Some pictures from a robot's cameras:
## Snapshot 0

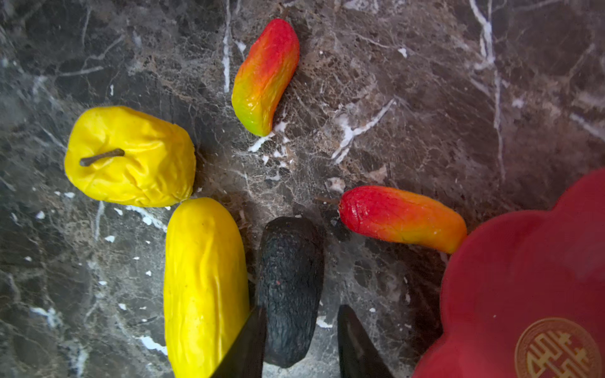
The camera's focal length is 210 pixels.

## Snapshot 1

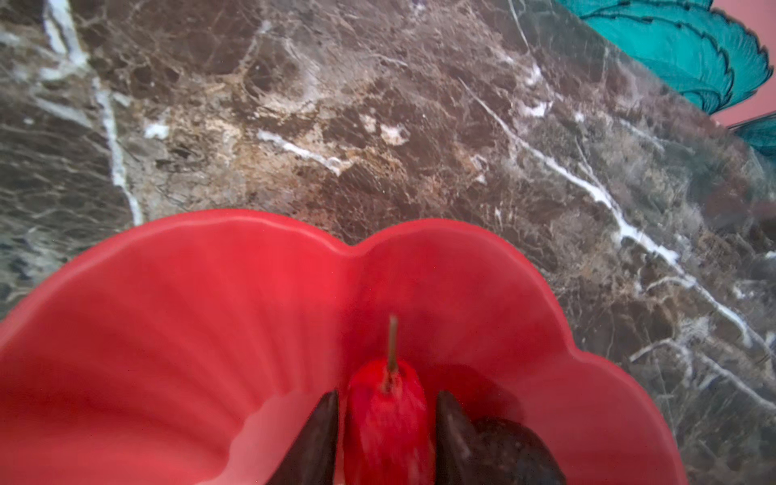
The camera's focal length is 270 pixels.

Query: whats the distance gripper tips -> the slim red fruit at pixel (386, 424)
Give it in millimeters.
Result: Approx. 16 millimeters.
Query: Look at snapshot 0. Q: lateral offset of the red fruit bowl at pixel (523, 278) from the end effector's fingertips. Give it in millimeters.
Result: 166 millimeters to the right.
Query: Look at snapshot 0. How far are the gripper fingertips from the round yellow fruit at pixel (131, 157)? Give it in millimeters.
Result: Approx. 125 millimeters.
